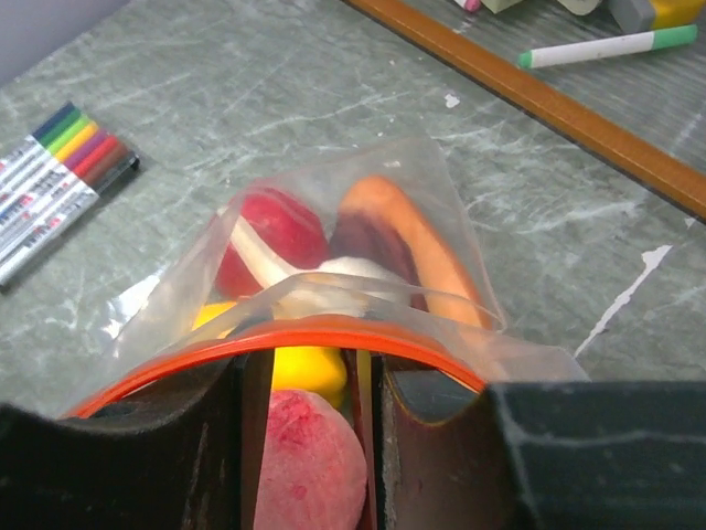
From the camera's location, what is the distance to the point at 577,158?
33.9 cm

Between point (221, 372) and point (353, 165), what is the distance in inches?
10.88

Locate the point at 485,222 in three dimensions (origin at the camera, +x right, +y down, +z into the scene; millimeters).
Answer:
(89, -28, 324)

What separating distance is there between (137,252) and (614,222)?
12.88 inches

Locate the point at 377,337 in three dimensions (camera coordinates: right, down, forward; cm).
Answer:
(0.5, 1.4, 9.5)

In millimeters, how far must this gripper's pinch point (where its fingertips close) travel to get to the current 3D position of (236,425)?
62

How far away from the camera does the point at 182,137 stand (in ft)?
1.247

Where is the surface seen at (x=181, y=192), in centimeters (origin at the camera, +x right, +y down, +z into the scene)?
(-13.0, -5.5, 35.7)

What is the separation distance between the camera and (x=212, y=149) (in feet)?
1.219

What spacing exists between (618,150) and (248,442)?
0.313m

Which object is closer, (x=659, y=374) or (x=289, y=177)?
(x=659, y=374)

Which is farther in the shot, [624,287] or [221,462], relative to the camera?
[624,287]

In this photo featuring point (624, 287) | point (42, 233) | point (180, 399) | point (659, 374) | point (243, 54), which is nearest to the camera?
point (180, 399)

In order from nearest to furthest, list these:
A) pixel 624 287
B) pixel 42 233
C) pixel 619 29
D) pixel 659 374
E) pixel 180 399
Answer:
pixel 180 399 → pixel 659 374 → pixel 624 287 → pixel 42 233 → pixel 619 29

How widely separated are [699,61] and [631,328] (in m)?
0.221

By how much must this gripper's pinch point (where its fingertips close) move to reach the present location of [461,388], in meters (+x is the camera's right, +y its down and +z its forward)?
(0.031, 0.004, -0.063)

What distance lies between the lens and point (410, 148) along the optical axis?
1.161 ft

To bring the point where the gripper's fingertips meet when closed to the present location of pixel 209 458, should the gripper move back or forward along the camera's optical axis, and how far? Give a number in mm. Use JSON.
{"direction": "back", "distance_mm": 79}

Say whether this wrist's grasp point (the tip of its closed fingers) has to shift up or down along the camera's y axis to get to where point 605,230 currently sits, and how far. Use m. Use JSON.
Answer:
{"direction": "up", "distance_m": 0.040}

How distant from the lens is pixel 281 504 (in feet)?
0.534

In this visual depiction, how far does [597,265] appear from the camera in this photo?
305 millimetres

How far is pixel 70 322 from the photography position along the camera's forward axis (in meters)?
0.320

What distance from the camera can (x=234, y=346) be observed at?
0.092 metres

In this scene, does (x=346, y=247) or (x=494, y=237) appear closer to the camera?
(x=346, y=247)

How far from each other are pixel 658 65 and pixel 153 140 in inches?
15.43

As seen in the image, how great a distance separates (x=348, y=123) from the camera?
14.60 inches
